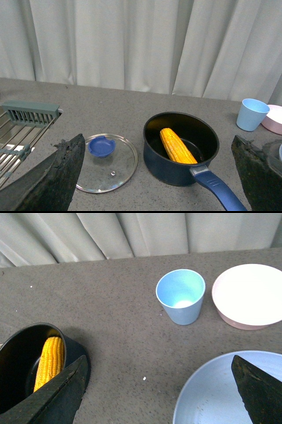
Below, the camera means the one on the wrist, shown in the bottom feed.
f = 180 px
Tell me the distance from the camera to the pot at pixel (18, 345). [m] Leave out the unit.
0.355
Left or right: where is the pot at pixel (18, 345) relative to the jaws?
left
